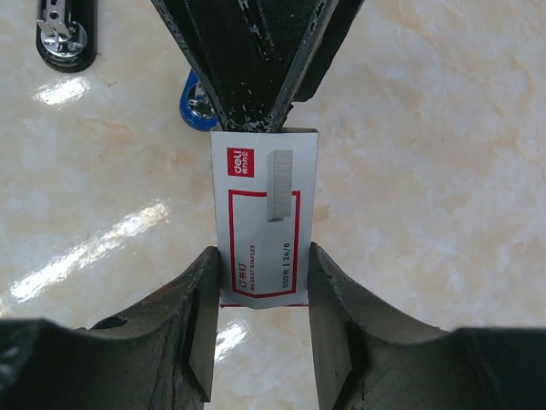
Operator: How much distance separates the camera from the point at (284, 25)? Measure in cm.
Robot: 9.9
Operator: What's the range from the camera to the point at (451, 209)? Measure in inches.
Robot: 12.5
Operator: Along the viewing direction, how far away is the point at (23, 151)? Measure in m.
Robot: 0.238
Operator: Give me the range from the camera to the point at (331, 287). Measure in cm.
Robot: 9.8
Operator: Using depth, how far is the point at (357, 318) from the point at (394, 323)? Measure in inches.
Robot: 0.3
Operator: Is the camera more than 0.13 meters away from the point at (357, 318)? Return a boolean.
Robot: False
